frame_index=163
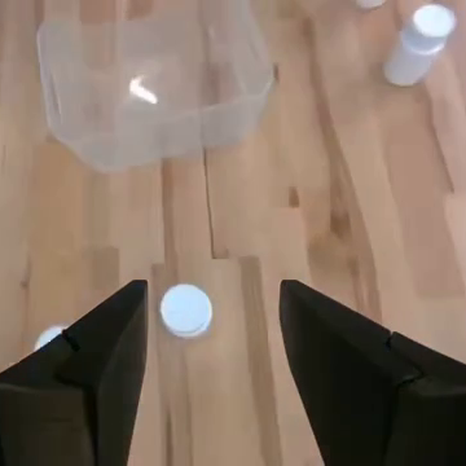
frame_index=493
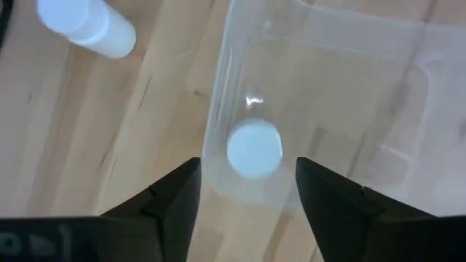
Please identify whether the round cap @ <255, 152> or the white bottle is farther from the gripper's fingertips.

the white bottle

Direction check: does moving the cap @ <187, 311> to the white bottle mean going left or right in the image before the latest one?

right

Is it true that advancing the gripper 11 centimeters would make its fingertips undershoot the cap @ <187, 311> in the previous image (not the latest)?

yes

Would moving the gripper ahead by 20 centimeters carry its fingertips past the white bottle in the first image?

no

